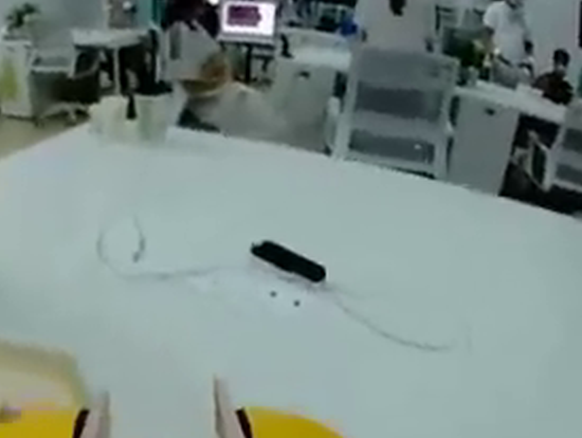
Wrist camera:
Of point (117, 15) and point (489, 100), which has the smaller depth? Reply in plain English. Point (489, 100).
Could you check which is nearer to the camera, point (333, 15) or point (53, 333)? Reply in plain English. point (53, 333)
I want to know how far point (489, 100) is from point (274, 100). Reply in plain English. The distance is about 1.35 metres.
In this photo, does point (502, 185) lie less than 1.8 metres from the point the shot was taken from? no
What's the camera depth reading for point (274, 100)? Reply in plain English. I'd estimate 2.67 metres.
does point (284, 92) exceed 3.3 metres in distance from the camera no
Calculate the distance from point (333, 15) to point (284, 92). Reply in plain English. It's about 3.65 metres.
